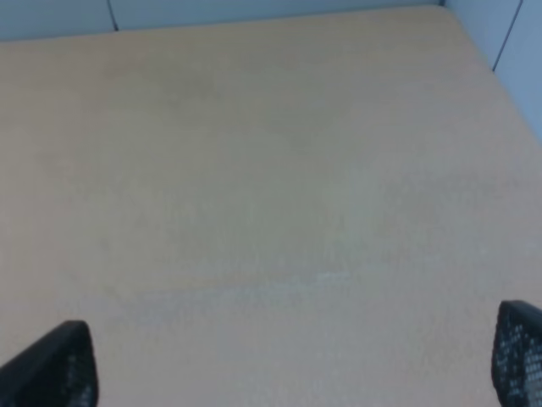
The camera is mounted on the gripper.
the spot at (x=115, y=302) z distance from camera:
0.406 m.
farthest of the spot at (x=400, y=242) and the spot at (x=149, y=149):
The spot at (x=149, y=149).
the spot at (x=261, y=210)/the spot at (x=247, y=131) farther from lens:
The spot at (x=247, y=131).
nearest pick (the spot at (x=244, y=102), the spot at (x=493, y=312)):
The spot at (x=493, y=312).
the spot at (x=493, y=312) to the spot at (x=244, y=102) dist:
0.329 m.
